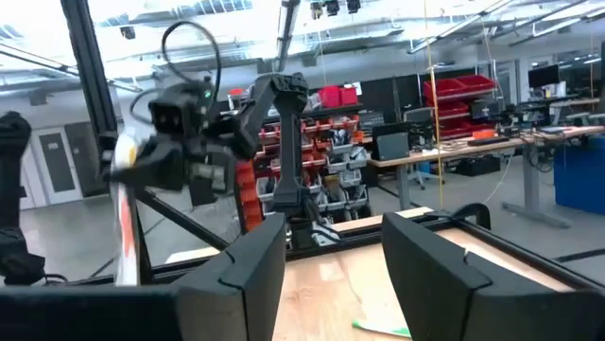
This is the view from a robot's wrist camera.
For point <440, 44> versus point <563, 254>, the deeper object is point <440, 44>.
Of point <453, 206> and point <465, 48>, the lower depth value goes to point <453, 206>.
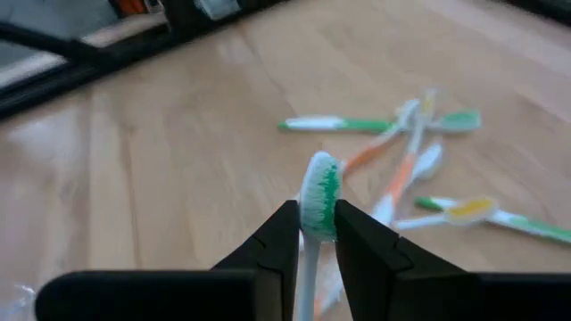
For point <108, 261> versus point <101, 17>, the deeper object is point <101, 17>.
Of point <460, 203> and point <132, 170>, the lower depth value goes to point <460, 203>.
